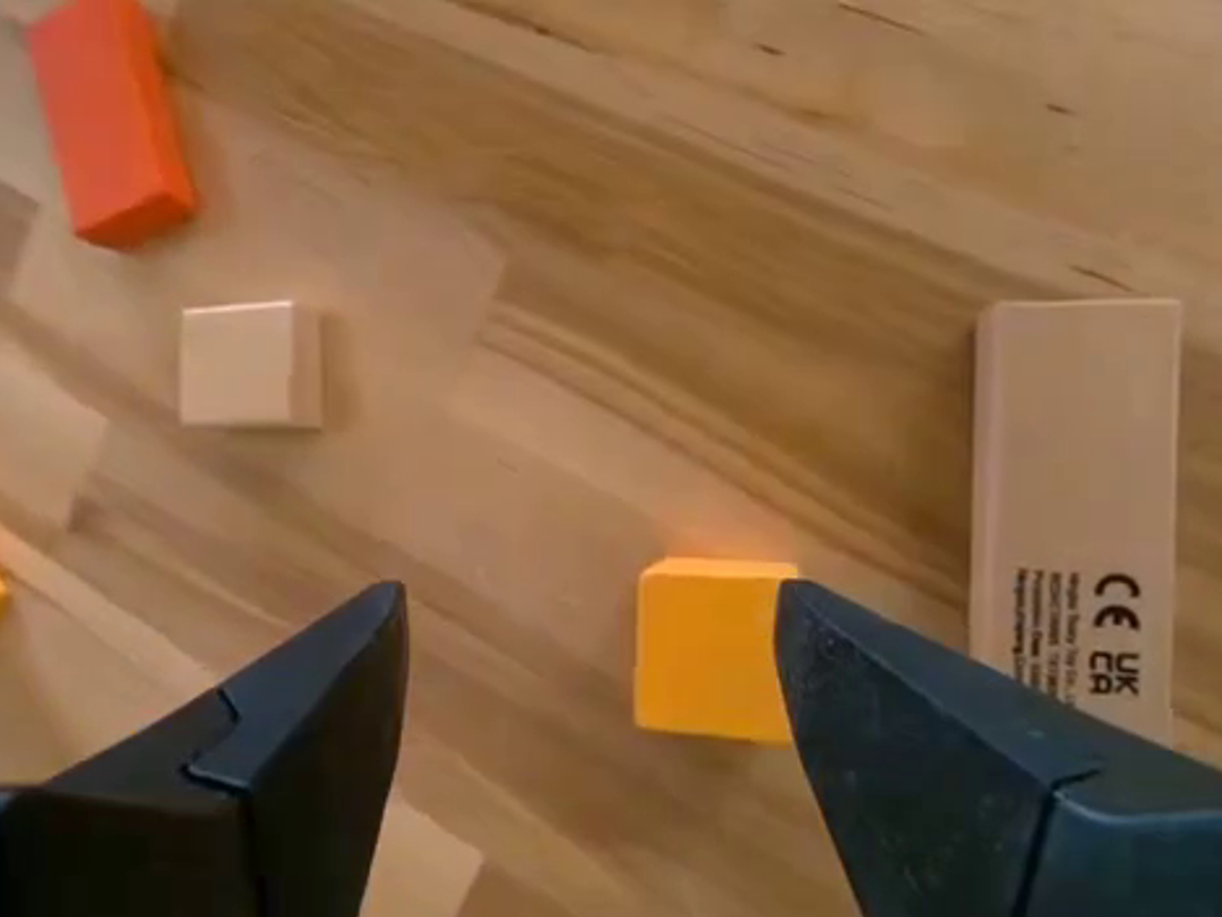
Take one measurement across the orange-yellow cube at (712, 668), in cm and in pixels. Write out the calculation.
Physical size: about 3.5 cm
Endpoints: (711, 736), (716, 559)
Apparent size = sqrt((716 - 711)^2 + (736 - 559)^2) = 177 px
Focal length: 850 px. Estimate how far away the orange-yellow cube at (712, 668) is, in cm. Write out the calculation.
Depth = focal length * physical size / apparent size = 850 * 3.5 / 177 = 16.8 cm
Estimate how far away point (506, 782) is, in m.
0.195
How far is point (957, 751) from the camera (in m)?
0.069
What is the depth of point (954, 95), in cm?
17.1
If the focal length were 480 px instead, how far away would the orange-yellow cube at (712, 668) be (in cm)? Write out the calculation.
Depth = focal length * physical size / apparent size = 480 * 3.5 / 177 = 9.5 cm
